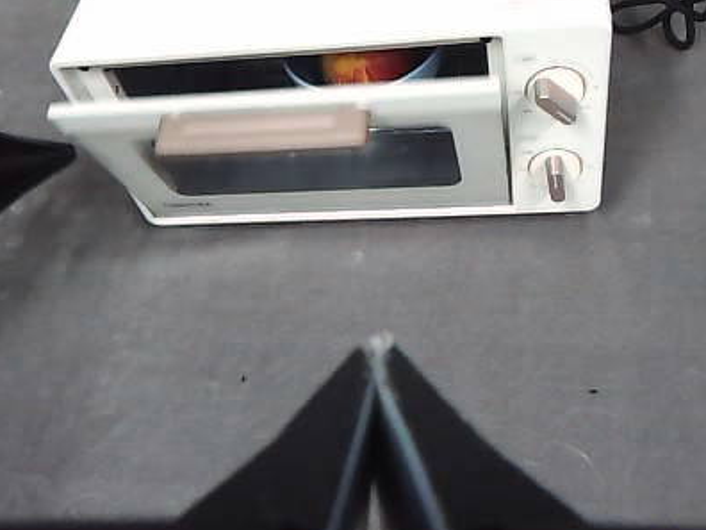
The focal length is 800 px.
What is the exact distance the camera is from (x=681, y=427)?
519 mm

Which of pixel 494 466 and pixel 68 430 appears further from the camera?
pixel 68 430

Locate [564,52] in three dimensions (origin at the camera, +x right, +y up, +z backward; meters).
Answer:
(0.127, 0.127, -0.472)

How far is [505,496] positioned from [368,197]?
0.534 metres

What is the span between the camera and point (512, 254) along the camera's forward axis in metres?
0.618

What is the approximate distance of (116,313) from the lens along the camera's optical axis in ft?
2.135

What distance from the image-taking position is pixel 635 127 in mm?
670

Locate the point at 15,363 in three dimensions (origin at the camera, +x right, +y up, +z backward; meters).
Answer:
(-0.261, -0.075, -0.640)

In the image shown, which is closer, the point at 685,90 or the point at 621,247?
the point at 621,247

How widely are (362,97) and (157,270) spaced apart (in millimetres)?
252

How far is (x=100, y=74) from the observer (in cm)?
52.5

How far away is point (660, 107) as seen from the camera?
677 mm

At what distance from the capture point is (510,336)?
1.893 ft

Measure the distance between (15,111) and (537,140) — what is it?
545 mm

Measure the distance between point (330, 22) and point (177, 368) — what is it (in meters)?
0.283

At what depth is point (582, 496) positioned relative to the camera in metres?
0.506

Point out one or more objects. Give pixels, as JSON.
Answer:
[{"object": "black cord", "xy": [674, 0]}]

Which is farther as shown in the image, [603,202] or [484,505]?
[603,202]
